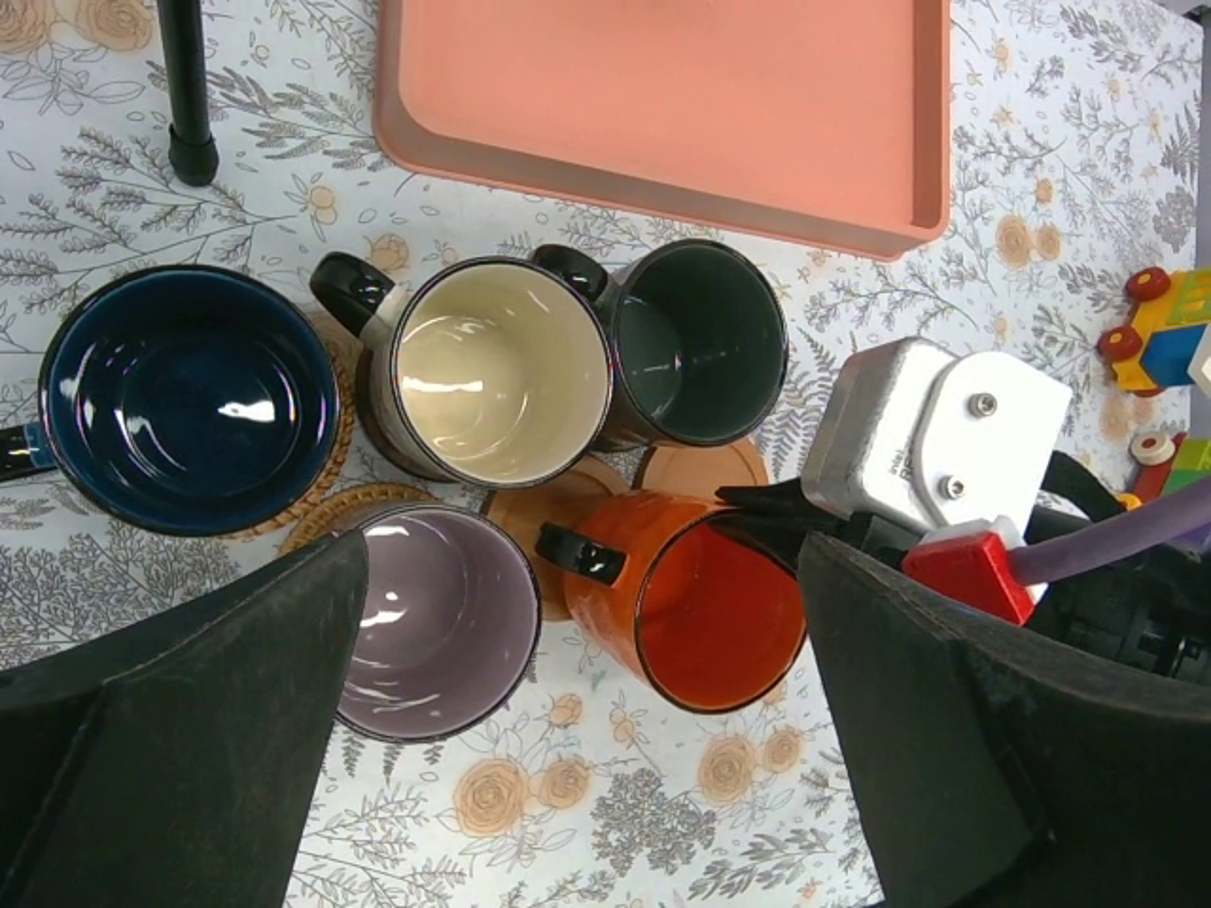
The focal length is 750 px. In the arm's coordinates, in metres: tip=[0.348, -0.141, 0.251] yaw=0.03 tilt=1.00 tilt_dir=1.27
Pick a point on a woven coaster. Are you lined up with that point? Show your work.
Woven coaster: at (371, 492)
Where the gripper would land if lowered straight down: (417, 523)
Error right in the picture ≈ -0.002 m
Error up in the picture ≈ 0.011 m
Picture right, in the arm's axes = (cos(yaw), sin(yaw)) = (cos(0.03), sin(0.03)) = (1.000, 0.030)
Picture up, in the arm's axes = (-sin(yaw), cos(yaw)) = (-0.030, 1.000)
Move = error right × picture right + error up × picture up = -0.002 × (1.000, 0.030) + 0.011 × (-0.030, 1.000) = (-0.002, 0.011) m
New position = tip + move = (0.348, -0.141) + (-0.002, 0.011) = (0.346, -0.130) m
Distance to move = √((-0.002)² + 0.011²) = 0.011 m
Lined up (within 0.02 m)? 0.011 < 0.02, so yes
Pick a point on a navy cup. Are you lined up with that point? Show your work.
Navy cup: at (186, 386)
Where the gripper would land if lowered straight down: (417, 523)
Error right in the picture ≈ -0.080 m
Error up in the picture ≈ 0.054 m
Picture right, in the arm's axes = (cos(yaw), sin(yaw)) = (cos(0.03), sin(0.03)) = (1.000, 0.030)
Picture up, in the arm's axes = (-sin(yaw), cos(yaw)) = (-0.030, 1.000)
Move = error right × picture right + error up × picture up = -0.080 × (1.000, 0.030) + 0.054 × (-0.030, 1.000) = (-0.082, 0.052) m
New position = tip + move = (0.348, -0.141) + (-0.082, 0.052) = (0.266, -0.089) m
Distance to move = √((-0.082)² + 0.052²) = 0.097 m
Lined up (within 0.02 m)? 0.097 ≥ 0.02, so no
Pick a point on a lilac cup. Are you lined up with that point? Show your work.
Lilac cup: at (451, 615)
Where the gripper would land if lowered straight down: (417, 523)
Error right in the picture ≈ 0.036 m
Error up in the picture ≈ -0.047 m
Picture right, in the arm's axes = (cos(yaw), sin(yaw)) = (cos(0.03), sin(0.03)) = (1.000, 0.030)
Picture up, in the arm's axes = (-sin(yaw), cos(yaw)) = (-0.030, 1.000)
Move = error right × picture right + error up × picture up = 0.036 × (1.000, 0.030) + (-0.047) × (-0.030, 1.000) = (0.037, -0.046) m
New position = tip + move = (0.348, -0.141) + (0.037, -0.046) = (0.385, -0.187) m
Distance to move = √(0.037² + (-0.046)²) = 0.059 m
Lined up (within 0.02 m)? 0.059 ≥ 0.02, so no
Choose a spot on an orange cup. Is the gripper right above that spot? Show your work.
Orange cup: at (678, 600)
Where the gripper would land if lowered straight down: (417, 523)
Error right in the picture ≈ 0.143 m
Error up in the picture ≈ -0.041 m
Picture right, in the arm's axes = (cos(yaw), sin(yaw)) = (cos(0.03), sin(0.03)) = (1.000, 0.030)
Picture up, in the arm's axes = (-sin(yaw), cos(yaw)) = (-0.030, 1.000)
Move = error right × picture right + error up × picture up = 0.143 × (1.000, 0.030) + (-0.041) × (-0.030, 1.000) = (0.144, -0.037) m
New position = tip + move = (0.348, -0.141) + (0.144, -0.037) = (0.492, -0.178) m
Distance to move = √(0.144² + (-0.037)²) = 0.149 m
Lined up (within 0.02 m)? 0.149 ≥ 0.02, so no
